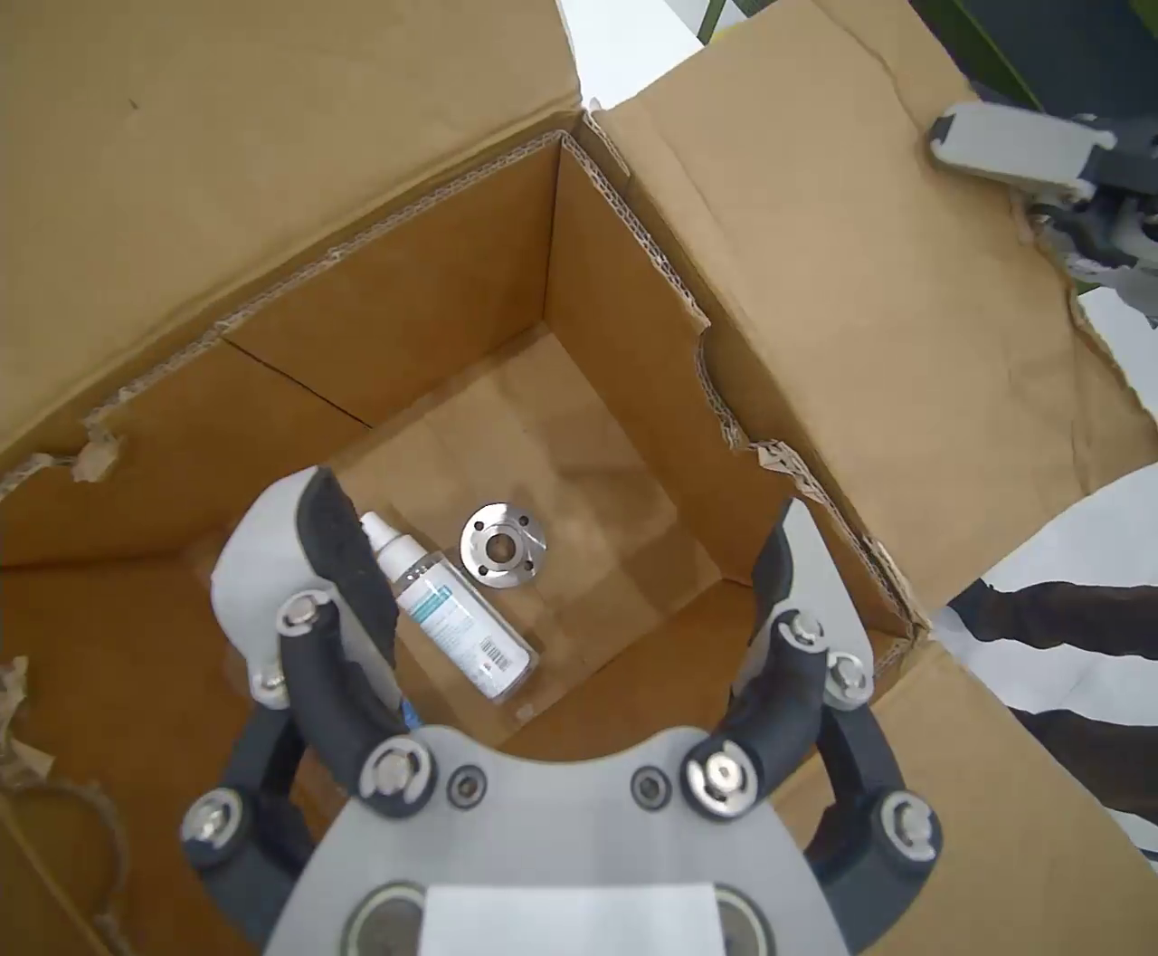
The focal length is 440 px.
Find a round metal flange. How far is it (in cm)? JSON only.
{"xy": [501, 544], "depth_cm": 28.8}
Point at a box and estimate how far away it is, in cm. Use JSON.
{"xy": [454, 363], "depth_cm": 27.8}
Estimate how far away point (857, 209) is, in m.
0.151
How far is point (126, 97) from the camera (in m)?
0.101
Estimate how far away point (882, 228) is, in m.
0.152
